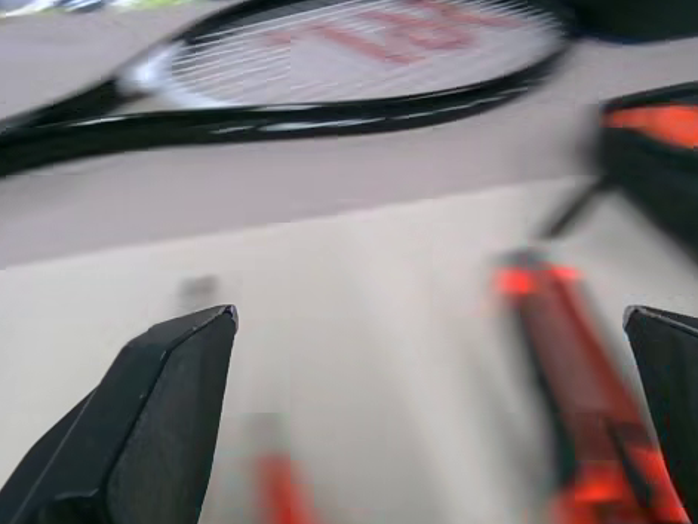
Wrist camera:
### Which is nearest the camera out of the racket at x=328, y=58 and point x=574, y=247?
point x=574, y=247

### What is the distance between the camera and point x=415, y=447?
approx. 16.8 cm

### How much distance separates the camera from point x=101, y=79?
approx. 37.5 cm

### the camera and point x=440, y=3 more than 30 cm apart? Reply YES or NO.
YES

